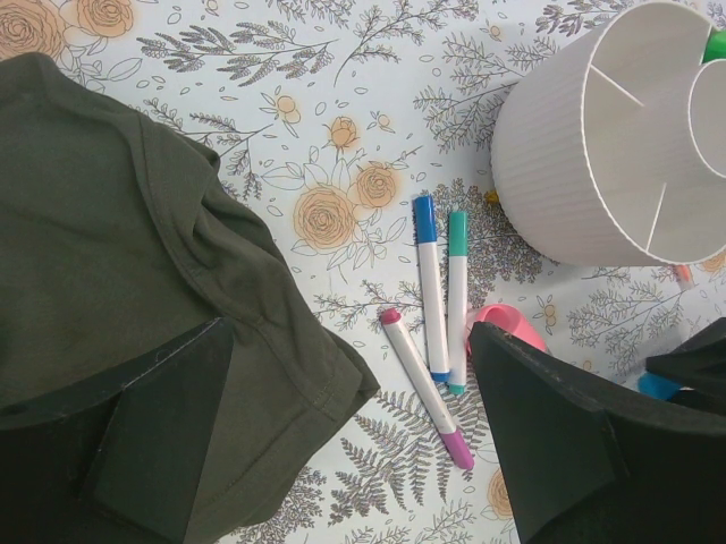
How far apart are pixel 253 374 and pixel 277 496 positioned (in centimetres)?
6.8

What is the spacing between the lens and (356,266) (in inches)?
11.06

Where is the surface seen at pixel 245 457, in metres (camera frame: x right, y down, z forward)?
(-0.056, 0.093, 0.228)

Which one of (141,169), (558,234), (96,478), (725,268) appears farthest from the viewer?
(725,268)

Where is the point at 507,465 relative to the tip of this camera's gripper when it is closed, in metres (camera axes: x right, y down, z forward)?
(0.042, 0.032, -0.034)

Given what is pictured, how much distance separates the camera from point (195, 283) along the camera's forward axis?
0.712ft

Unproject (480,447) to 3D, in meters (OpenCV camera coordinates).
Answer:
(0.089, 0.121, 0.312)

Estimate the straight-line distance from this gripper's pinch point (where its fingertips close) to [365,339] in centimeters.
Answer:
13.6

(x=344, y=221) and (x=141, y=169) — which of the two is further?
(x=344, y=221)

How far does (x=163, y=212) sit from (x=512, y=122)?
0.208 metres

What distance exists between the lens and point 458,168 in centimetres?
30.8

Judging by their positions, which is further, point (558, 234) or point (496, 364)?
point (558, 234)

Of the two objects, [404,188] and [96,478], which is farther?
[404,188]

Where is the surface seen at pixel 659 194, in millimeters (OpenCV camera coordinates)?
(167, -45, 241)

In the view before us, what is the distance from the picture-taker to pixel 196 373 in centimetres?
12.0

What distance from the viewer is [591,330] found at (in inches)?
13.75

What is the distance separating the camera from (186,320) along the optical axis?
0.734 feet

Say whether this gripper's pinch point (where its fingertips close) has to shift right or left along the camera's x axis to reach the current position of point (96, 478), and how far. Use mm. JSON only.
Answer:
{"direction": "left", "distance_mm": 42}

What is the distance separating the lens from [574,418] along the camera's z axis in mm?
81

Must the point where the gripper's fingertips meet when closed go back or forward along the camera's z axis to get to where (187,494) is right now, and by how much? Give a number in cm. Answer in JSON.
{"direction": "back", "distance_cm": 3.5}

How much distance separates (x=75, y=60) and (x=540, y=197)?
0.264m

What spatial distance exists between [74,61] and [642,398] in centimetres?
28.1

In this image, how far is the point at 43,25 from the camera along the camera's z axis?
0.224 meters

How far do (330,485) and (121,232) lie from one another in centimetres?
19.0

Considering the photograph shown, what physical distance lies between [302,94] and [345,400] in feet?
0.600

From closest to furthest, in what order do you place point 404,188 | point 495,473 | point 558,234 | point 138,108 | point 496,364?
point 496,364 → point 138,108 → point 558,234 → point 404,188 → point 495,473

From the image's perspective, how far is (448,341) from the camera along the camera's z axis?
0.299 metres
